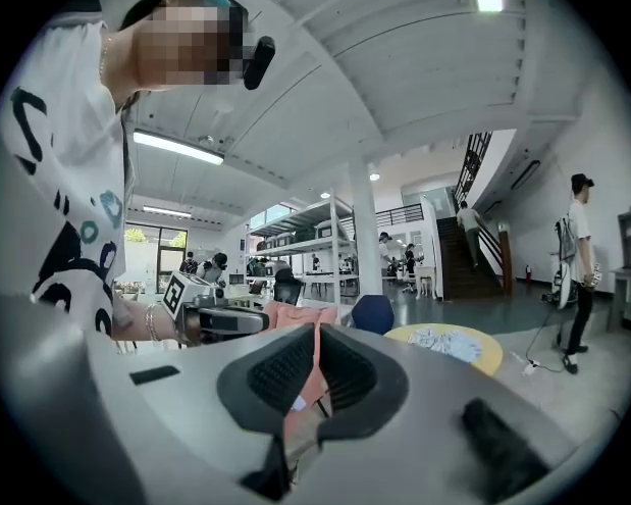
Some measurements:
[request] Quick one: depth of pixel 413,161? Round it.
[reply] 6.1 m
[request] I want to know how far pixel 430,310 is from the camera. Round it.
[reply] 2.2 m
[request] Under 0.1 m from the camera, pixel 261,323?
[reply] no
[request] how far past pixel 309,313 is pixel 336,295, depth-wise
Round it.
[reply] 0.5 m
